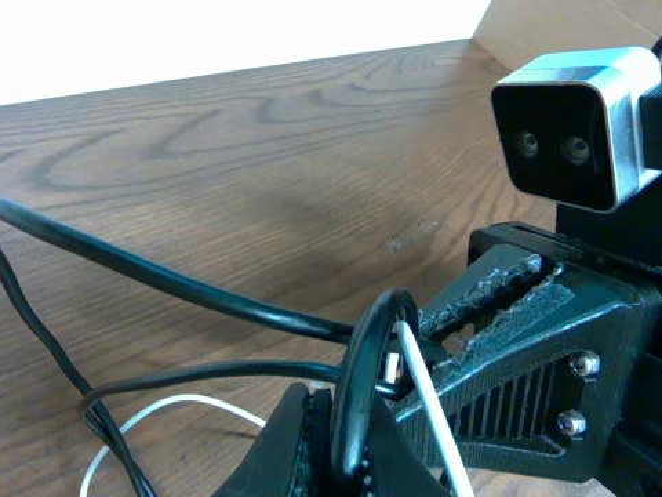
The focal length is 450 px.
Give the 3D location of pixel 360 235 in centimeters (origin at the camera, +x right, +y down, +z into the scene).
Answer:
(3.0, -1.3, 45.7)

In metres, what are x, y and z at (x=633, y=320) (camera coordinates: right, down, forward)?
(0.083, 0.020, 0.121)

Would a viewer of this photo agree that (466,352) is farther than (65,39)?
No

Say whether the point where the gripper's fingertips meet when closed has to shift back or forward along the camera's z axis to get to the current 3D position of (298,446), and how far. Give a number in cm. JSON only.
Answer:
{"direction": "back", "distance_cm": 2.6}

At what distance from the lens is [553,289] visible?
13.3 cm

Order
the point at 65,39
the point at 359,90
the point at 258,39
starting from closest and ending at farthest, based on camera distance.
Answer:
the point at 65,39 < the point at 258,39 < the point at 359,90

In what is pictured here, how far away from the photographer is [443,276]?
45.8 centimetres

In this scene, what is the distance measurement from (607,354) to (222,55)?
20.92 inches

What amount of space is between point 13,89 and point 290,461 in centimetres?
48.7

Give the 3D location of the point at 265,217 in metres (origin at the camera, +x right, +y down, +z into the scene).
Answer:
(-0.063, -0.030, 0.432)

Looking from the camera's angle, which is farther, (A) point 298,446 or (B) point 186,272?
(B) point 186,272

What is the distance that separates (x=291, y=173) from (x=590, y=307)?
38.9cm

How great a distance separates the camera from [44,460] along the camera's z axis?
10.38 inches

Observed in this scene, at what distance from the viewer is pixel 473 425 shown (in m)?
0.126

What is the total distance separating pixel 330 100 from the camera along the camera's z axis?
59.0 cm

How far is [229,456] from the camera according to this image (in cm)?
29.6

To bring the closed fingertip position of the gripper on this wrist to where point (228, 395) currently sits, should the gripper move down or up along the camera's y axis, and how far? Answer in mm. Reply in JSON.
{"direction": "down", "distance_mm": 71}

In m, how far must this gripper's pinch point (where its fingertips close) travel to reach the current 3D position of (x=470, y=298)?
0.069

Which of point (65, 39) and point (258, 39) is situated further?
point (258, 39)

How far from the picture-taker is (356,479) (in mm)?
68

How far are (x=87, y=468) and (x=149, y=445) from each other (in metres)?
0.036

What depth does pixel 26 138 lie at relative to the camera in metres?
0.400

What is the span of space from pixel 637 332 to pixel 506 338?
0.122 ft

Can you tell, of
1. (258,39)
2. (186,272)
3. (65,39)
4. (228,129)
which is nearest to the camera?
(186,272)

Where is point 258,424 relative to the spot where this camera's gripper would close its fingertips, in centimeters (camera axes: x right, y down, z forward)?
(-5.0, 9.0, 21.9)

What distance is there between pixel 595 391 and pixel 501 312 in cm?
3.3

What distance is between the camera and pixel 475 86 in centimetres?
75.4
